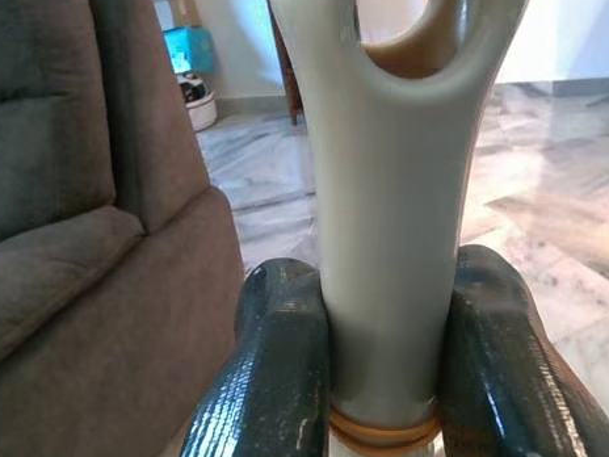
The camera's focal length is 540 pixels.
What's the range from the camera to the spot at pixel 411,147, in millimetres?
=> 64 millimetres
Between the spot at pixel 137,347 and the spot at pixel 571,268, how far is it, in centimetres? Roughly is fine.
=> 106 centimetres
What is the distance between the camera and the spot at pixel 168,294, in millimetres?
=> 923 millimetres
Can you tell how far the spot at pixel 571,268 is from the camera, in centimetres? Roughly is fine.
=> 132 centimetres
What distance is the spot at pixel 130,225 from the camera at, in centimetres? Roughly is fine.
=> 88 centimetres
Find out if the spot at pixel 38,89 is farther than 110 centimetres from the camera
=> No
